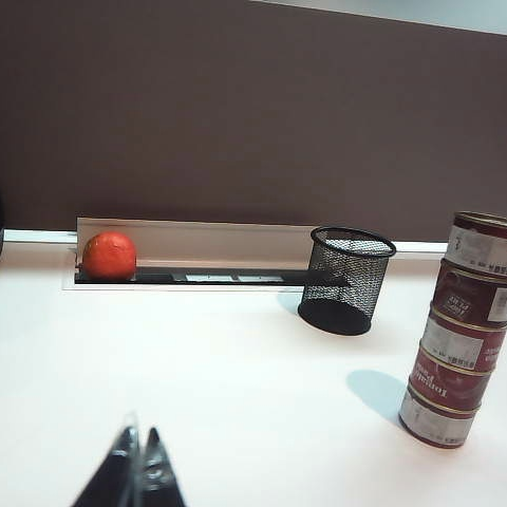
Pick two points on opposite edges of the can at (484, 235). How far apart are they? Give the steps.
True size ≈ 4.0 cm
Edge pixels: (478, 271), (489, 215)
Apparent size = √((489 − 478)² + (271 − 215)²) = 57 px
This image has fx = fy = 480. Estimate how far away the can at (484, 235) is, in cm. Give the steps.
Depth = focal length × true size ÷ apparent size = 480 × 4.0 ÷ 57 = 33.7 cm
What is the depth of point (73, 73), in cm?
61.2
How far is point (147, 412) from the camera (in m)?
0.384
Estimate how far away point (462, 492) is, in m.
0.338
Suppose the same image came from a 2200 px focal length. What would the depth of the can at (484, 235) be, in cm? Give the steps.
Depth = focal length × true size ÷ apparent size = 2200 × 4.0 ÷ 57 = 154.4 cm
